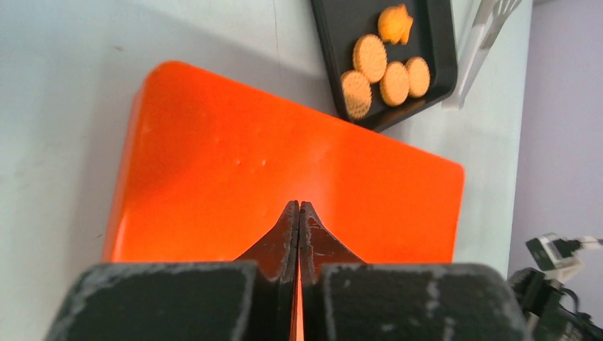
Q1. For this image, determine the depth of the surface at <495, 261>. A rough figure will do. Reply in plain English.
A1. Approximately 25 in.

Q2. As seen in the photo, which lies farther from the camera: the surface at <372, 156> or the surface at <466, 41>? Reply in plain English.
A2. The surface at <466, 41> lies farther out.

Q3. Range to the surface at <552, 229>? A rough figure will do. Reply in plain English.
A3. That's 27 in.

